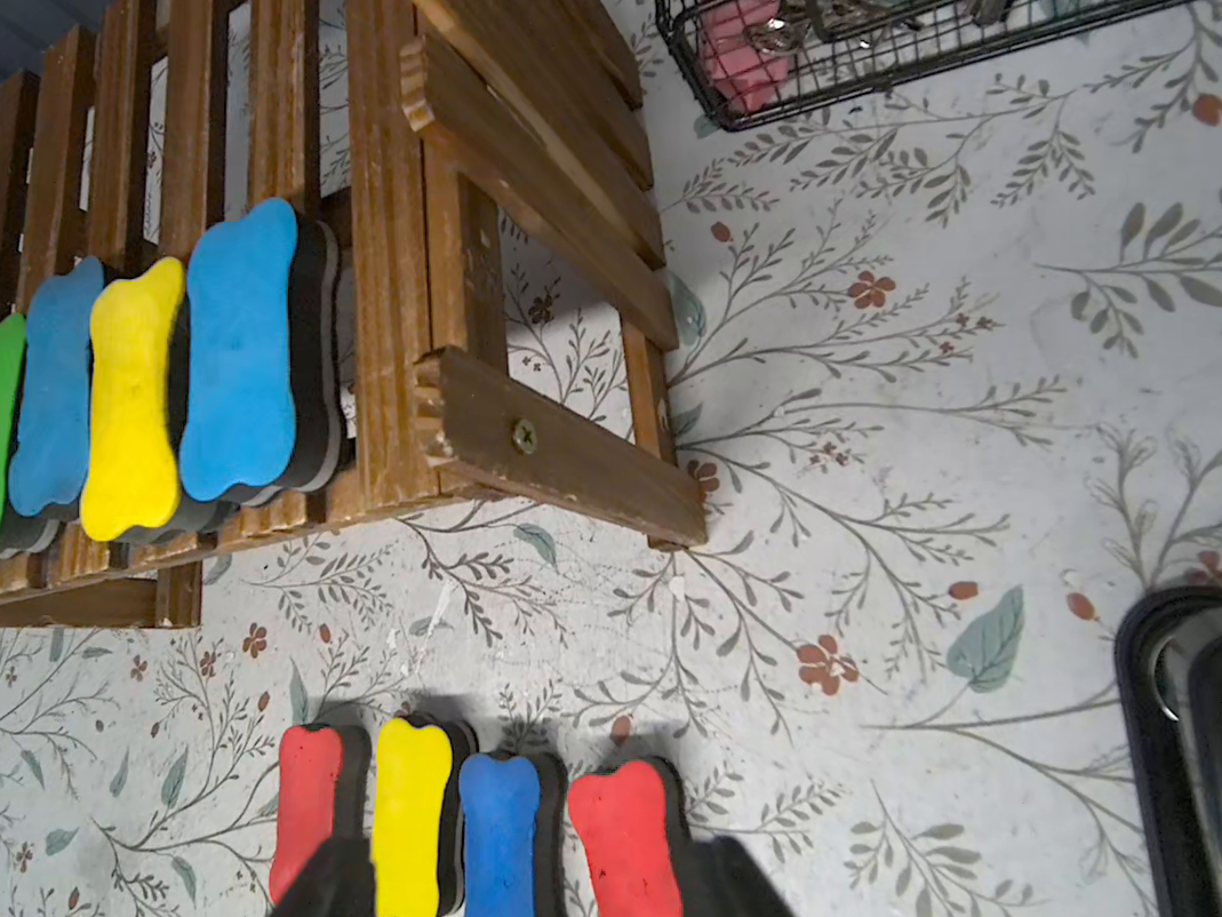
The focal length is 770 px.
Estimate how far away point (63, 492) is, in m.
0.223
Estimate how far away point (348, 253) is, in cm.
21.9
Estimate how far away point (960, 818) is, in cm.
24.3
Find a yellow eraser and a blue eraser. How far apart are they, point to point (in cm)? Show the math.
Yellow eraser: pixel (130, 491), depth ≈ 20.4 cm
Blue eraser: pixel (512, 786), depth ≈ 29.5 cm
Gap in the image plane ≈ 14.8 cm
Depth gap = 29.5 - 20.4 = 9.1 cm
Distance = √(gap in the image plane² + depth gap²) = √(14.8² + 9.1²) = 17.4 cm
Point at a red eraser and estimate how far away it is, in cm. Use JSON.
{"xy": [625, 810], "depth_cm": 27.2}
